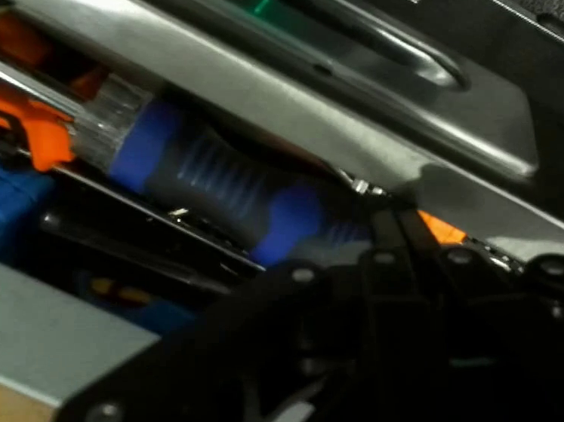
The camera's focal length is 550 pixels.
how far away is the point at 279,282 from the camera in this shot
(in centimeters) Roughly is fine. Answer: 11 cm
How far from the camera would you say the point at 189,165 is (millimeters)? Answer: 170 mm
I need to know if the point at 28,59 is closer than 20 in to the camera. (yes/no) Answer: yes
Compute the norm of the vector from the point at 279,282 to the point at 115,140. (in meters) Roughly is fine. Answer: 0.08 m
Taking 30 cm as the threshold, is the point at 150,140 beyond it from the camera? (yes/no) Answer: no
